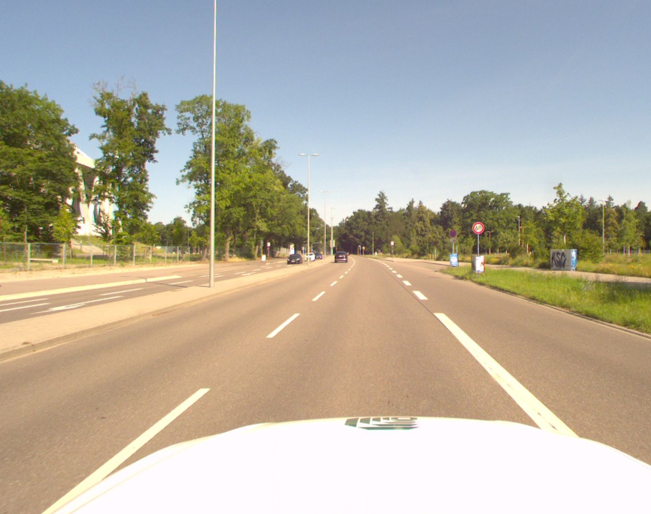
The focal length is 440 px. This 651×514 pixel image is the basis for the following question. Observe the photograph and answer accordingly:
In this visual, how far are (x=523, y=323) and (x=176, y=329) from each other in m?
7.25

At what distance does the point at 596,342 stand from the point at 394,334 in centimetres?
348

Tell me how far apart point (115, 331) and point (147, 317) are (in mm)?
1809

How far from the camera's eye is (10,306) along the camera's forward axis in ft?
52.0

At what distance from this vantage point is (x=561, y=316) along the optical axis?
1004 cm

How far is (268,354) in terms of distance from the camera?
683cm

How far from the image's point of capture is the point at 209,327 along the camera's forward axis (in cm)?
964

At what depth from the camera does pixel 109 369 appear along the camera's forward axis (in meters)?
6.41

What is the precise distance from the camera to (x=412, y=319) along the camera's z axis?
32.1 ft

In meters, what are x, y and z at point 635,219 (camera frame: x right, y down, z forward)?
(38.10, -4.48, 50.27)

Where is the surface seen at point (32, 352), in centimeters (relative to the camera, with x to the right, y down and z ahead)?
(-458, 148, 767)

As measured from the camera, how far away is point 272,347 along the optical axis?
729cm

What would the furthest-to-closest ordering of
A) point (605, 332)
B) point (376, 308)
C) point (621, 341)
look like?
1. point (376, 308)
2. point (605, 332)
3. point (621, 341)

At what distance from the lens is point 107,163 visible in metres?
49.7

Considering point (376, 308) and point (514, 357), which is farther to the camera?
point (376, 308)

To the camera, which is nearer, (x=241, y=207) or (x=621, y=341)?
(x=621, y=341)

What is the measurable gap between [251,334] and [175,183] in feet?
175

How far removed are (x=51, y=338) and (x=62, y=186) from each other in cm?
5688

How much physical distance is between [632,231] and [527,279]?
42380 millimetres

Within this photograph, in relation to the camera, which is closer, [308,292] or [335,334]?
[335,334]

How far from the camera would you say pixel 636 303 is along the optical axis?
34.0ft

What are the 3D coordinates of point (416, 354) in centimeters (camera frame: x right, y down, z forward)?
(140, 144, 654)

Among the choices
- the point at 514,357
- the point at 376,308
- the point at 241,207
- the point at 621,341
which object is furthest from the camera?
the point at 241,207
